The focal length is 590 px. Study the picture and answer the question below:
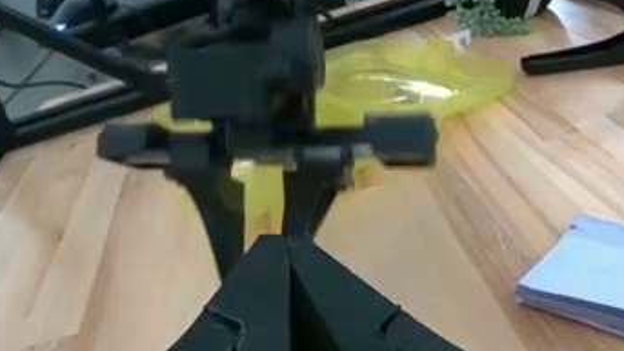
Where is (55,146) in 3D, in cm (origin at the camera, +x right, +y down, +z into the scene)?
(-32.1, -3.6, 69.8)

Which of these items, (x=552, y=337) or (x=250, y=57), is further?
(x=552, y=337)

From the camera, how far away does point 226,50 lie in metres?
0.25

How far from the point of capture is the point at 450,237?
37.1cm

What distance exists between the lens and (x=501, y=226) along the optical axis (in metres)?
0.37

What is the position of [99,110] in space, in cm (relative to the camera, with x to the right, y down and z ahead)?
(-27.4, -8.4, 72.6)

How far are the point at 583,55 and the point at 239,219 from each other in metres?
0.35

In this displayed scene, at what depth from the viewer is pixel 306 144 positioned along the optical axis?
0.963 feet

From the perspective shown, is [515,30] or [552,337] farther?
[515,30]

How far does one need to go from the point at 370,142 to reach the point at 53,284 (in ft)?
0.93

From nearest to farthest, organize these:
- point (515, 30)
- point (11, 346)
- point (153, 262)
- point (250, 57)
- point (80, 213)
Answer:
1. point (250, 57)
2. point (11, 346)
3. point (153, 262)
4. point (80, 213)
5. point (515, 30)

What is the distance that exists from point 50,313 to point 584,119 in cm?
40.8

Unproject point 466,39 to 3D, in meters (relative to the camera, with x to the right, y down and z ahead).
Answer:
(0.162, -0.146, 0.650)

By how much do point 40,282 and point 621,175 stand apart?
0.41 metres

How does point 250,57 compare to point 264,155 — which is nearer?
point 250,57

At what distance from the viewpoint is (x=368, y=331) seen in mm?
71

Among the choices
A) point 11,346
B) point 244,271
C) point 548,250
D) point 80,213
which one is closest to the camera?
point 244,271

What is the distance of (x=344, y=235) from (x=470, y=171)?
0.10 m

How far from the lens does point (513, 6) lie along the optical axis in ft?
2.07

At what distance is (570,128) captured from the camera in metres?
0.45

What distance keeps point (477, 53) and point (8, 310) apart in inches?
19.16

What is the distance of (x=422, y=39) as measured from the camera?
0.69 meters

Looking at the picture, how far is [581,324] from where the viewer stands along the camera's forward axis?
295 mm
